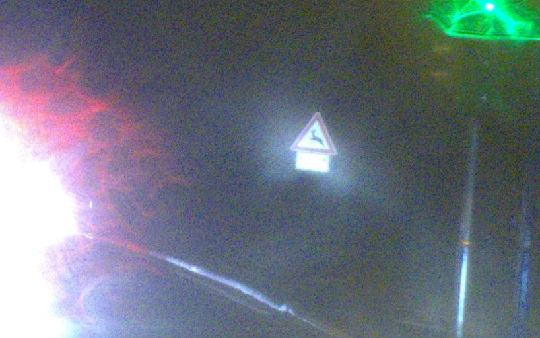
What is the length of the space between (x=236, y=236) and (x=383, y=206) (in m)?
2.71

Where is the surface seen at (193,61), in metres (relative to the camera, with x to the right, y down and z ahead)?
(-1.39, -1.92, 40.92)

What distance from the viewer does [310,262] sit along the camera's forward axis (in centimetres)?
4090

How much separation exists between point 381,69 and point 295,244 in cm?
352

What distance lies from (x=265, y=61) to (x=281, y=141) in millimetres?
1461

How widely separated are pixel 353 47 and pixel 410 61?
42.0 inches

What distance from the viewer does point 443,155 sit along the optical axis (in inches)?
1607

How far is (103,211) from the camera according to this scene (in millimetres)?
61468

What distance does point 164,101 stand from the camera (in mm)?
40944

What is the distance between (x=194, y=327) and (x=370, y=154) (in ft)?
14.6

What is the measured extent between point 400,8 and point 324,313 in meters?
5.62

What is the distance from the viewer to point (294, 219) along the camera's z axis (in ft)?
134

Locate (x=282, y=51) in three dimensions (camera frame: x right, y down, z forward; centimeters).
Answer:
(23, -209, 4094)

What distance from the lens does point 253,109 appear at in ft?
135

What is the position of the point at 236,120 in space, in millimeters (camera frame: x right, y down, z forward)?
(-612, -877, 41037)

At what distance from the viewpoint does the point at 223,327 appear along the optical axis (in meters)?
40.9

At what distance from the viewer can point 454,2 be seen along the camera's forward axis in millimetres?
40802

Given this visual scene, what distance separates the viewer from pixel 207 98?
41.0 metres
